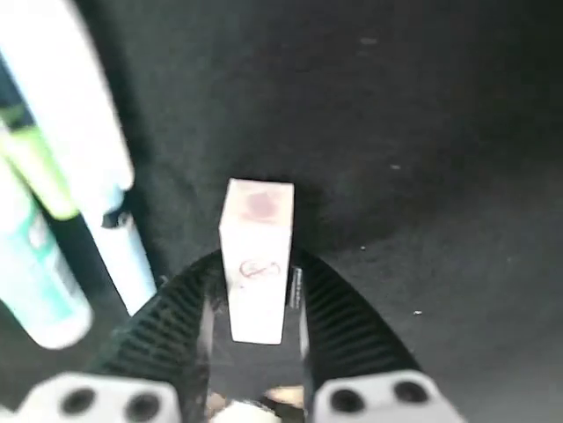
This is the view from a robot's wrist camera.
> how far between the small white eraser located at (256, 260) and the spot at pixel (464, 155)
5.8 cm
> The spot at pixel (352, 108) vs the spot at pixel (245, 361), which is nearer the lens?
the spot at pixel (352, 108)
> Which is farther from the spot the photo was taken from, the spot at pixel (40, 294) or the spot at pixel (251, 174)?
the spot at pixel (40, 294)
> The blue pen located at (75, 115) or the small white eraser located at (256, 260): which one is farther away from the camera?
the small white eraser
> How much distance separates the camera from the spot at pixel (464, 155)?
9.3 cm
